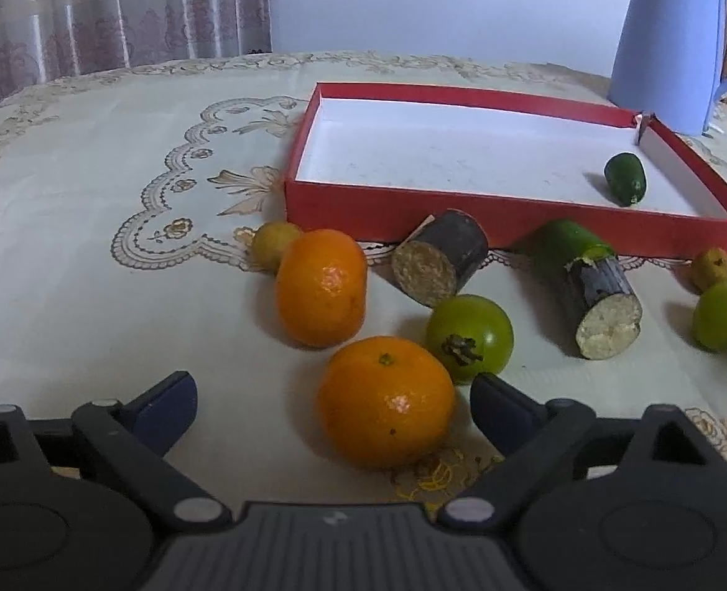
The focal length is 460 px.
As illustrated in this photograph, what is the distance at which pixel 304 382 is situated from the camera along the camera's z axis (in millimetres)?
172

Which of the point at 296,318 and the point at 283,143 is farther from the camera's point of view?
the point at 283,143

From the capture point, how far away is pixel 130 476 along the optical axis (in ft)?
0.219

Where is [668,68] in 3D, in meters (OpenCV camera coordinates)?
(0.377, -0.265, 0.423)

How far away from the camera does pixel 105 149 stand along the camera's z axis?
33.5 centimetres

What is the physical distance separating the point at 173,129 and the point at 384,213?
24.8cm

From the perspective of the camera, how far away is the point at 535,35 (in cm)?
96.7

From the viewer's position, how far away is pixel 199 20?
0.997m

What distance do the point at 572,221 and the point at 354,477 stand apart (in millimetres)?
166

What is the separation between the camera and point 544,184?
0.987 ft

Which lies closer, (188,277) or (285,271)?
(285,271)

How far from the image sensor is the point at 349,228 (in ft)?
0.763

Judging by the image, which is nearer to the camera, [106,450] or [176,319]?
[106,450]

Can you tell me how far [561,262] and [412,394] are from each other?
11.0cm

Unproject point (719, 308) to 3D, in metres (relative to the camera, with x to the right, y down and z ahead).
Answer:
(0.173, 0.010, 0.176)

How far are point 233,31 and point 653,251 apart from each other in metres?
1.261

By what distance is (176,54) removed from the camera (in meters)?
1.000

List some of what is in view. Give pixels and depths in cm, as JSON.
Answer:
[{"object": "round orange tangerine", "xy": [386, 400], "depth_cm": 13.1}, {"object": "cream embroidered tablecloth", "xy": [36, 256], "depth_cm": 22.0}, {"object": "shallow red cardboard tray", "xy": [504, 222], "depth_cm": 22.4}]
